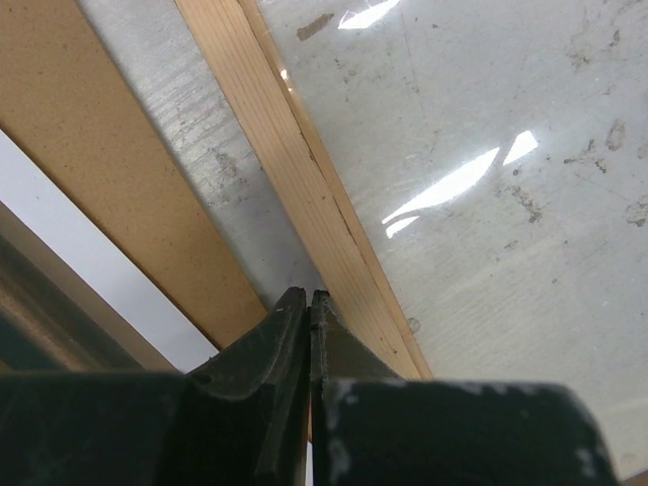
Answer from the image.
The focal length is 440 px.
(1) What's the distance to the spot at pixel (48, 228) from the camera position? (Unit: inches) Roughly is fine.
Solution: I'd say 5 in.
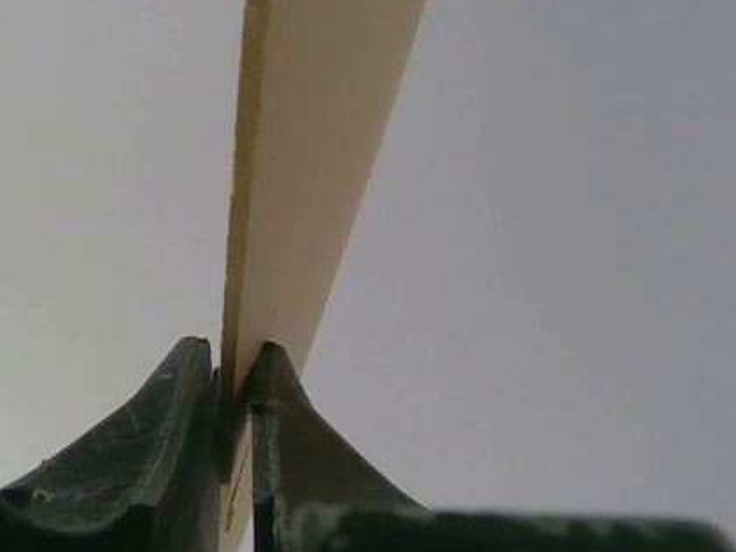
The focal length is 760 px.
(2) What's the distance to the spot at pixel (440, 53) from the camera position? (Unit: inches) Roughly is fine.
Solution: I'd say 28 in.
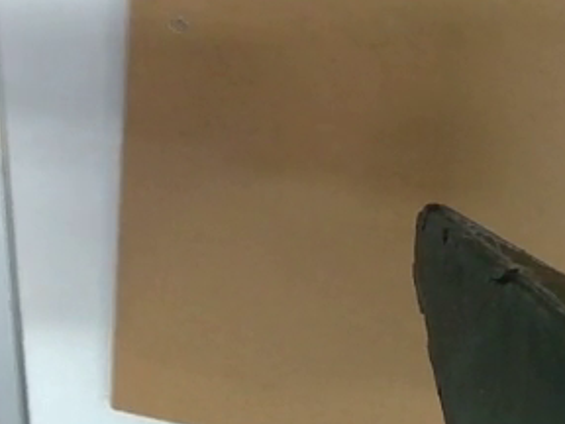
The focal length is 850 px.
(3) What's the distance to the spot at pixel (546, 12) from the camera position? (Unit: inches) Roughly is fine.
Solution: I'd say 7 in.
